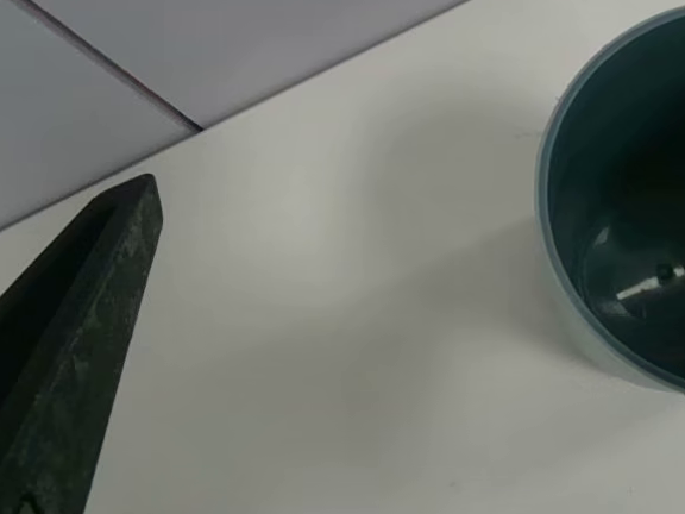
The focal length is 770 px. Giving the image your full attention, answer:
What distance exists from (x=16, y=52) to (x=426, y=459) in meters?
0.167

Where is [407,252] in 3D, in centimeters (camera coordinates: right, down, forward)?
(2.2, -0.2, 25.6)

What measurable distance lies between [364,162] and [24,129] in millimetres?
110

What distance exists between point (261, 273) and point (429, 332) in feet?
0.204

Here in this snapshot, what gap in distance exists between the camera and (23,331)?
90mm

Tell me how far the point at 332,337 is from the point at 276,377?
0.023 meters

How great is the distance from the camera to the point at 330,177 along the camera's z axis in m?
0.268

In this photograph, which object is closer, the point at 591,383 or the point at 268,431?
the point at 591,383

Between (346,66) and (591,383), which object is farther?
(346,66)

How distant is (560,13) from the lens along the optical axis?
25.7 centimetres

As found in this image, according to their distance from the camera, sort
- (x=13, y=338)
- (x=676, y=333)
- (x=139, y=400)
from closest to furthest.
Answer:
(x=13, y=338) → (x=676, y=333) → (x=139, y=400)

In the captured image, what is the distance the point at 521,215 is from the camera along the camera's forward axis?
0.814ft

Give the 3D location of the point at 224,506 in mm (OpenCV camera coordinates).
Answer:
(-38, 81, 256)

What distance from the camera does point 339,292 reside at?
25.9 centimetres

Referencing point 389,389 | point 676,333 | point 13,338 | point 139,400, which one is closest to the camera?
point 13,338

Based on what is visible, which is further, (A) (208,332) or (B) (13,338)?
(A) (208,332)

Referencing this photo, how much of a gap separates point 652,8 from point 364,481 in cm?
18.2

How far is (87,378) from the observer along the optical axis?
0.092 meters

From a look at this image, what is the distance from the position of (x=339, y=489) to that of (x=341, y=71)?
0.143 m

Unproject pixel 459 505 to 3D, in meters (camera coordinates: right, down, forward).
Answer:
(0.036, 0.075, 0.237)

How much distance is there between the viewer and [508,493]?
234 mm

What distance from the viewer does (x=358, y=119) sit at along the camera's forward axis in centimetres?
26.9

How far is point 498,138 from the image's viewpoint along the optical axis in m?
0.255
